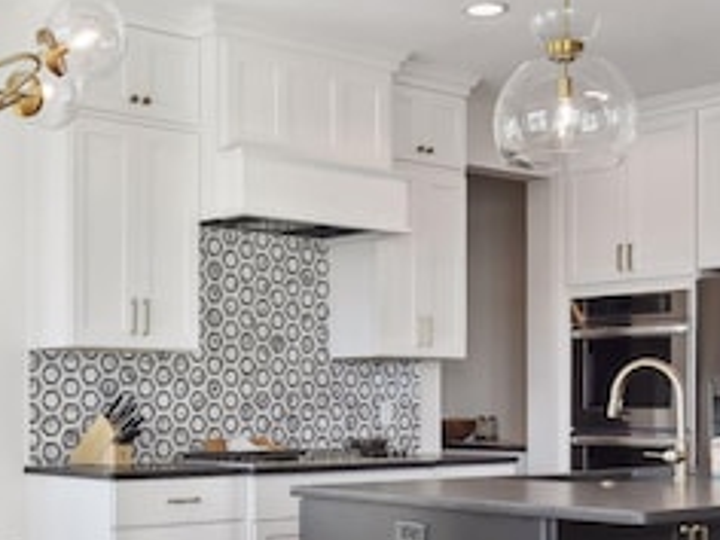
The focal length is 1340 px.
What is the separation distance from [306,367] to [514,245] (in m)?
2.29

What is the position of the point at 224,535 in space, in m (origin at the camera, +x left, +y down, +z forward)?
(0.50, 0.98, 4.88)

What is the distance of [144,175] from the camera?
5.23m

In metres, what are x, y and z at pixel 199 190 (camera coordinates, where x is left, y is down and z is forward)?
(0.64, -0.31, 5.40)

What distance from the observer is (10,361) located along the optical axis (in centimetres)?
507

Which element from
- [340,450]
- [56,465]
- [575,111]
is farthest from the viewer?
[340,450]

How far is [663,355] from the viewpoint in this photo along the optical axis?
665cm

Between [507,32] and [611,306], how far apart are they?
1.84 meters

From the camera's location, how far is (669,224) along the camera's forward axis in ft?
21.9

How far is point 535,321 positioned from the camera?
7197 millimetres

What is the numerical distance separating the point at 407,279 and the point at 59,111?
3304 mm

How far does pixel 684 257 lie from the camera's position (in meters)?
6.57

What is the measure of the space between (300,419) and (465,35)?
71.0 inches

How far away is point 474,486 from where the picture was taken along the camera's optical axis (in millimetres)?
3611

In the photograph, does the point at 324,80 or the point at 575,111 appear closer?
the point at 575,111

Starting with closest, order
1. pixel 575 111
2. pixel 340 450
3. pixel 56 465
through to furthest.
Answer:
pixel 575 111 < pixel 56 465 < pixel 340 450

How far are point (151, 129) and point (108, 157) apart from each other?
239 mm

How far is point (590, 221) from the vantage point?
275 inches

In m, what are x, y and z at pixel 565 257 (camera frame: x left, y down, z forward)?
(-1.06, -0.05, 7.08)

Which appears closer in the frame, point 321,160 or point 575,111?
point 575,111

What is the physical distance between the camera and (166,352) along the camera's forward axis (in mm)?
5470

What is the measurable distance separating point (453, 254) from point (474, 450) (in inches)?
50.5
